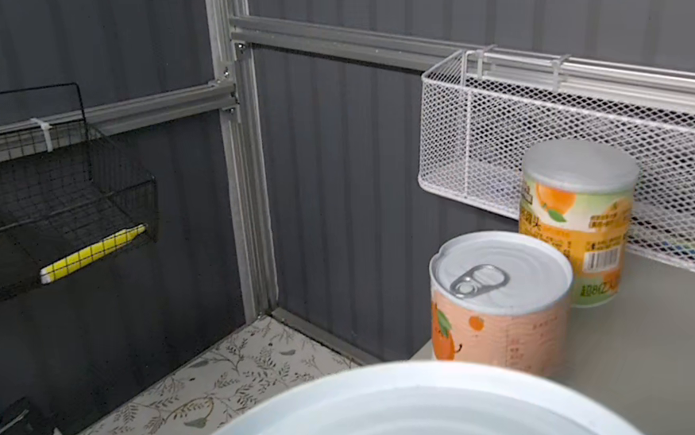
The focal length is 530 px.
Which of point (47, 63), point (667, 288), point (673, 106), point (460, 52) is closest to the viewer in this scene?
point (667, 288)

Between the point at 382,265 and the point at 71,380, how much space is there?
1.494 feet

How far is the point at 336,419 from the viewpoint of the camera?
0.295 feet

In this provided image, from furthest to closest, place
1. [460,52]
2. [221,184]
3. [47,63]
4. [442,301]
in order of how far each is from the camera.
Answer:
1. [221,184]
2. [47,63]
3. [460,52]
4. [442,301]

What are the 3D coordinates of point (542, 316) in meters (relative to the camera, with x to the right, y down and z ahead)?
(0.094, 0.044, 0.249)

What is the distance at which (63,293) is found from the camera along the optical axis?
77.9cm

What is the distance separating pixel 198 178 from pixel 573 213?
673mm

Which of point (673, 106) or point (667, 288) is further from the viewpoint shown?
point (673, 106)

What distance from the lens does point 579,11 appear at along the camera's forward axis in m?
0.49

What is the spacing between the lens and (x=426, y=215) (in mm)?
715

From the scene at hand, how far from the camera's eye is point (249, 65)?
2.793 feet

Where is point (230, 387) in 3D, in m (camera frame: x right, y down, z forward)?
(-0.164, 0.231, 0.832)

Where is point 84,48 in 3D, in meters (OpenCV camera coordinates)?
(-0.321, -0.199, 0.711)

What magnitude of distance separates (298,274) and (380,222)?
0.24 m

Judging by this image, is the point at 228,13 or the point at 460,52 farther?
the point at 228,13

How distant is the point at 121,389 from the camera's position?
2.906ft

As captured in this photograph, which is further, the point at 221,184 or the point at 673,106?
the point at 221,184

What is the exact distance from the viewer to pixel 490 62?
546 millimetres

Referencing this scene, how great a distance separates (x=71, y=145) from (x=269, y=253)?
0.37 m

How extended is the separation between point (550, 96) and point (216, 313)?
69.0cm

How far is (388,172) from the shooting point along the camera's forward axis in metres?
0.74

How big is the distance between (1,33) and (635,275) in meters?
0.69

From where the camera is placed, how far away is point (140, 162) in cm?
80.3
